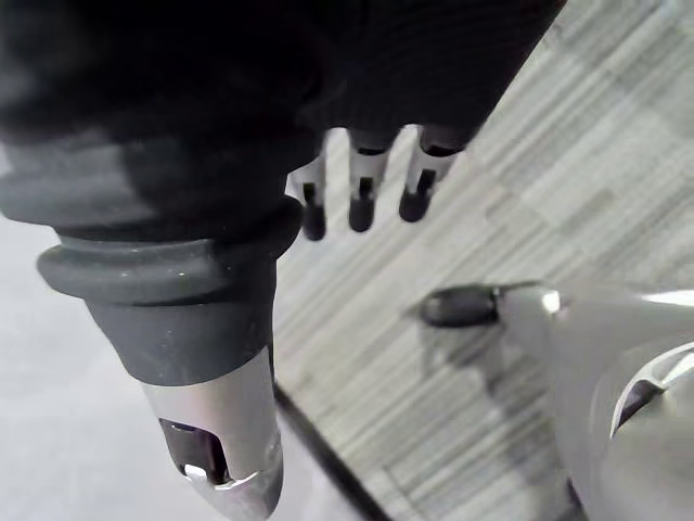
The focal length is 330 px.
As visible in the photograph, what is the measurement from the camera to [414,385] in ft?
1.87

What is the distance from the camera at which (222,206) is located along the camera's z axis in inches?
2.06

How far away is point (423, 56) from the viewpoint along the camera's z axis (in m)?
0.07

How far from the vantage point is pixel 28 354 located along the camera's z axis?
36.7 centimetres

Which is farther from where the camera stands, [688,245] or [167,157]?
[688,245]

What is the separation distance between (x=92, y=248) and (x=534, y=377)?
1.989ft

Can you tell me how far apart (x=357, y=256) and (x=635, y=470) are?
0.51 metres

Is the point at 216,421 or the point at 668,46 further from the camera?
the point at 668,46

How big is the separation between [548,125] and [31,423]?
2.498ft

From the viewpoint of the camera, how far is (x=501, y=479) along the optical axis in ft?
1.73

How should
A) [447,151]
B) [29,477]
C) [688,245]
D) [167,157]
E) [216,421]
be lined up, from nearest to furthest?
[167,157], [216,421], [447,151], [29,477], [688,245]

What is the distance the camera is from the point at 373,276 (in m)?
0.59

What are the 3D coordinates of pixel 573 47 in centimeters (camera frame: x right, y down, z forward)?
(36.1, -34.6, 49.2)

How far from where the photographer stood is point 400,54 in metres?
0.07

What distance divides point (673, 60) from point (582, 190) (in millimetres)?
227

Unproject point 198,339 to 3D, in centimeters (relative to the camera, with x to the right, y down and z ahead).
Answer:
(-2.6, 1.2, 6.2)

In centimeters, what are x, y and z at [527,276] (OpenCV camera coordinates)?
(30.3, 0.4, 52.1)

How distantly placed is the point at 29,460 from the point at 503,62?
1.482 ft

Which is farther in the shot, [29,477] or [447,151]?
[29,477]

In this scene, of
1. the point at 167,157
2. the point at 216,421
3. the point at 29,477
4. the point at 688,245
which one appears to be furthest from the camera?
the point at 688,245

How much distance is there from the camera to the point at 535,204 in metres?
0.52

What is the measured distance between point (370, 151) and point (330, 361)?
1.741 feet

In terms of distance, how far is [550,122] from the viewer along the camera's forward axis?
50.5cm
